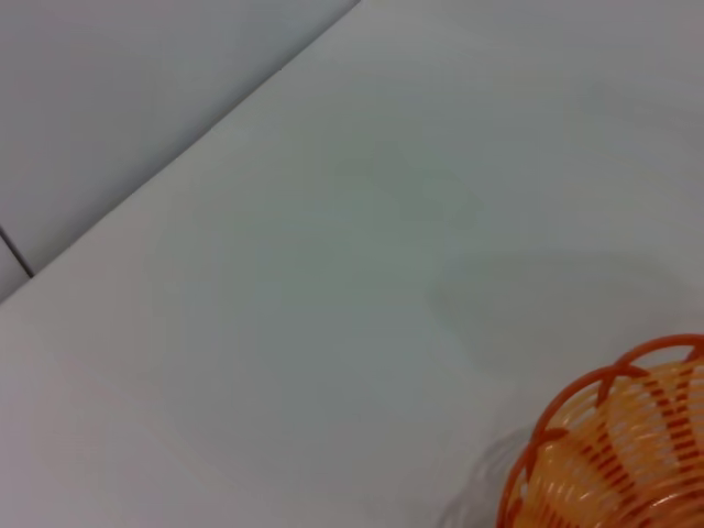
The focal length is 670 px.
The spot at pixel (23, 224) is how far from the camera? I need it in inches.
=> 12.3 in from the camera.
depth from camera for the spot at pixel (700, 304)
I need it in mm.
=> Looks like 279 mm.
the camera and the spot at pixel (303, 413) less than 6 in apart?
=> No.
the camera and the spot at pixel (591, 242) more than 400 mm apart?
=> No.
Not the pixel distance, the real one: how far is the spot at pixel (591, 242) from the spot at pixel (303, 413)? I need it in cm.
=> Somewhere around 15.1 cm.
